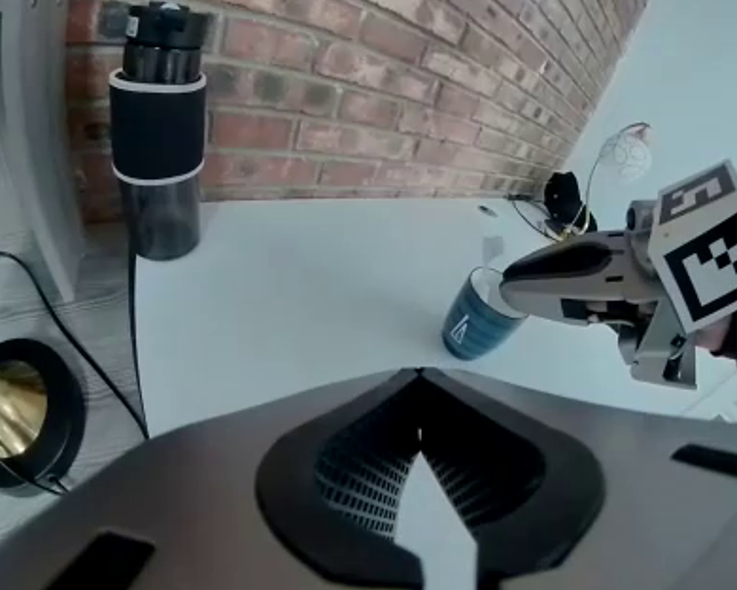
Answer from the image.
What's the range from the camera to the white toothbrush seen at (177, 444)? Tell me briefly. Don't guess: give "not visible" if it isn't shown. not visible
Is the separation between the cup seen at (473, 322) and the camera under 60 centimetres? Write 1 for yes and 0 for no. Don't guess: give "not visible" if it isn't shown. 1
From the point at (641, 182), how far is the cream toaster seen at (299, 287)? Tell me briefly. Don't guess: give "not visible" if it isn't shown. not visible
